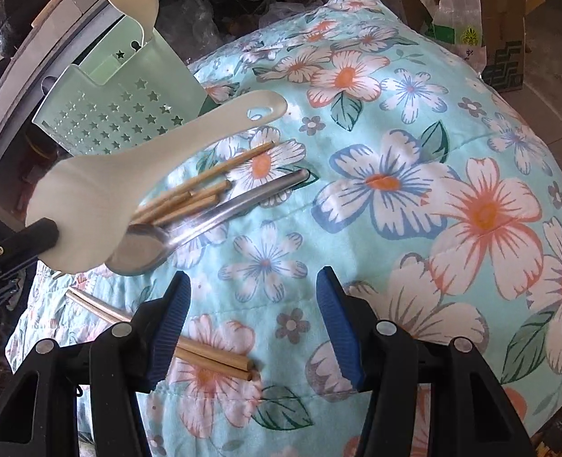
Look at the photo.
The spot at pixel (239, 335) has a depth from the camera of 13.9 centimeters.
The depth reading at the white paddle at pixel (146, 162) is 12.3 centimeters.
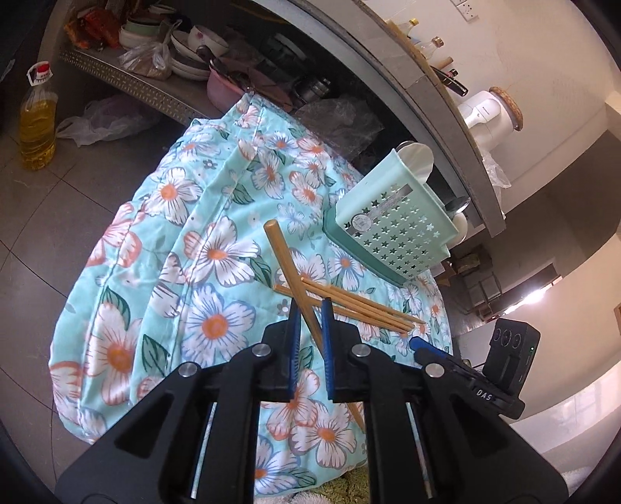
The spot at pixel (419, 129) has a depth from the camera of 45.3 centimeters.
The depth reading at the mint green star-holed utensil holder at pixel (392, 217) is 29.0 centimeters.
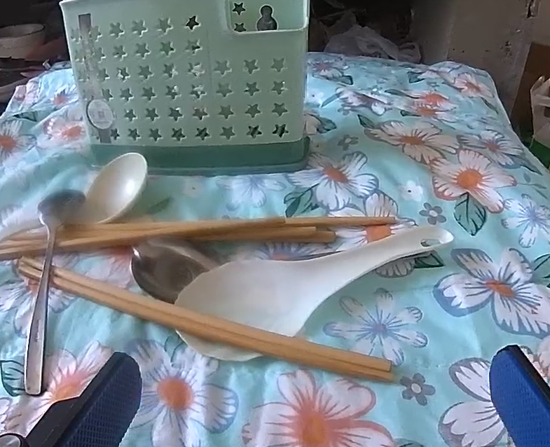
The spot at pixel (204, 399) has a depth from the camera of 19.3 centimeters.
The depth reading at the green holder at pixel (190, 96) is 28.7 centimeters.
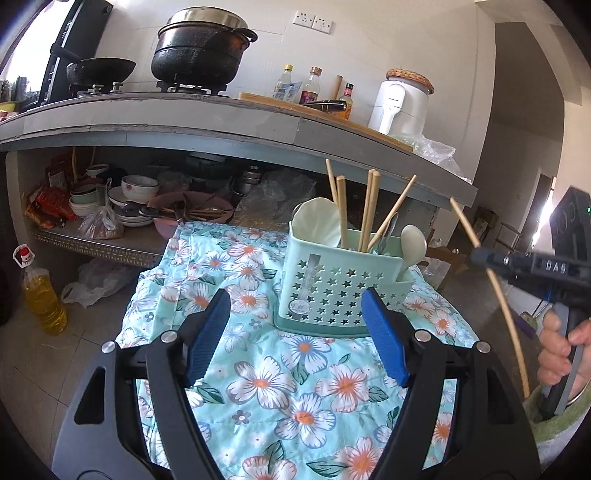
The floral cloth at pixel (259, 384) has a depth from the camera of 20.7 centimeters.
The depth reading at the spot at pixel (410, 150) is 50.9 centimeters.
